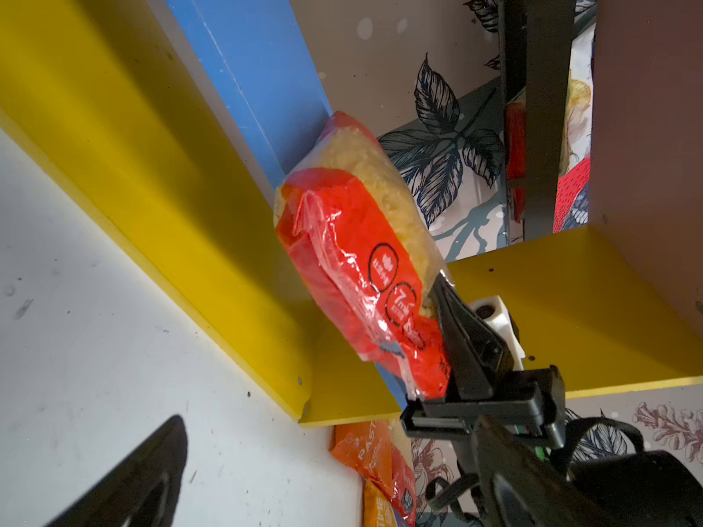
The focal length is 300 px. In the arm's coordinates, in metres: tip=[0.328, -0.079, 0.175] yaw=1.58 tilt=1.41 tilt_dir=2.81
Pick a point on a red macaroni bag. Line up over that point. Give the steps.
Red macaroni bag: pixel (346, 255)
Spot straight below the gripper: (23, 473)
Error right in the image ≈ 0.003 m
Error up in the image ≈ 0.068 m
Image right, in the arm's axes = (cos(yaw), sin(yaw)) = (cos(1.58), sin(1.58)) = (-0.009, 1.000)
Image up, in the arm's axes = (-sin(yaw), cos(yaw)) = (-1.000, -0.009)
Move = error right × image right + error up × image up = 0.003 × (-0.009, 1.000) + 0.068 × (-1.000, -0.009) = (-0.068, 0.002) m
Target = tip + move = (0.328, -0.079) + (-0.068, 0.002) = (0.260, -0.077) m
Distance to move = √((-0.068)² + 0.002²) = 0.068 m
Lined up to begin with (within 0.02 m)? 0.068 ≥ 0.02, so no
